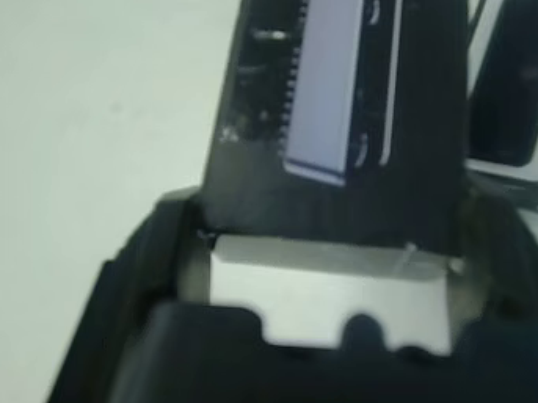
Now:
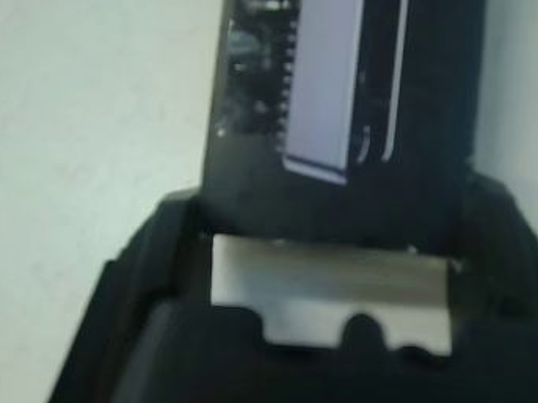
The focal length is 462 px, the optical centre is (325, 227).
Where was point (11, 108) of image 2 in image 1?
hidden
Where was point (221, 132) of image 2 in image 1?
moved
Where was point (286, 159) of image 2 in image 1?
moved
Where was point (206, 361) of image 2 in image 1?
on the gripper
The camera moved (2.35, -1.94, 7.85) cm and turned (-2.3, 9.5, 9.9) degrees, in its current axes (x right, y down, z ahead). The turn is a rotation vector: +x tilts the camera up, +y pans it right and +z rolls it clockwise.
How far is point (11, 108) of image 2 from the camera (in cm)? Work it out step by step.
Match in image 1: hidden, so can't triangulate
Depth ≈ 14.6 cm
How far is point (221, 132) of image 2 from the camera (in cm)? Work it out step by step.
Match in image 1: it moved, so can't triangulate
Depth ≈ 9.9 cm
